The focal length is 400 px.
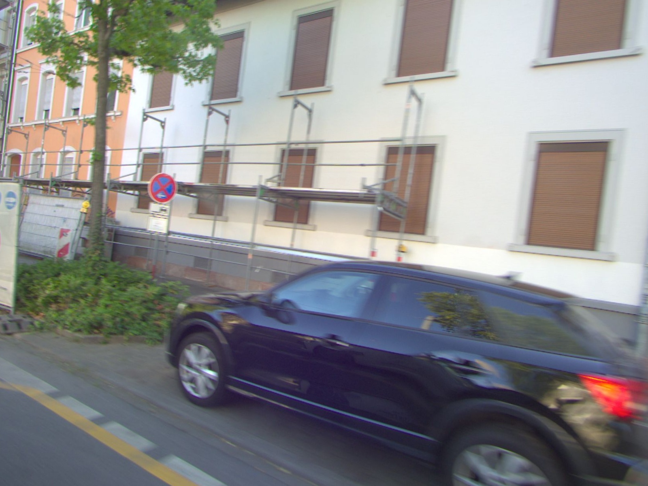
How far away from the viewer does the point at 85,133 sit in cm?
1469

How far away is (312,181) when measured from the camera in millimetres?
9647

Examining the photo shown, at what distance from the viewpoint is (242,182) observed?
34.9 feet

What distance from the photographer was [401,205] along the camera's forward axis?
7737 millimetres

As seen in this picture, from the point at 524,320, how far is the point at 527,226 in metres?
5.39

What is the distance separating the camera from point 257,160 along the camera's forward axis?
1047cm

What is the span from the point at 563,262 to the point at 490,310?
5311 mm

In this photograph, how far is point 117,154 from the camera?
44.6ft

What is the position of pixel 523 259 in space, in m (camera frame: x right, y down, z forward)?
(3.54, 0.29, 7.30)

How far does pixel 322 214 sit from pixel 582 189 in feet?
16.5

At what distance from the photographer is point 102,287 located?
621 cm

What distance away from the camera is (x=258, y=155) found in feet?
34.3

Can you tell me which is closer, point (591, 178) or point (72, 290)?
point (72, 290)

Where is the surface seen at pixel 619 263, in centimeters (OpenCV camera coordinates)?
(473, 32, 664)

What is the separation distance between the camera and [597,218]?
6836 mm

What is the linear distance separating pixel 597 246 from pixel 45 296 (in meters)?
8.58

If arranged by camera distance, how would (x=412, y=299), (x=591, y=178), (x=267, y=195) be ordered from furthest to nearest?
1. (x=267, y=195)
2. (x=591, y=178)
3. (x=412, y=299)

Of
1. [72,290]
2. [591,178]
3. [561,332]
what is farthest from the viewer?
[591,178]

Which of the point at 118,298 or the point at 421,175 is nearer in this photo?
the point at 118,298

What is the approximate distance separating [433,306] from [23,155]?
65.0ft

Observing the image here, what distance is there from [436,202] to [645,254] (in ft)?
11.0

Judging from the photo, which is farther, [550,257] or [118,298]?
[550,257]

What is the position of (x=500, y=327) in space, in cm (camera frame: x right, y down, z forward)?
(110, 51, 255)
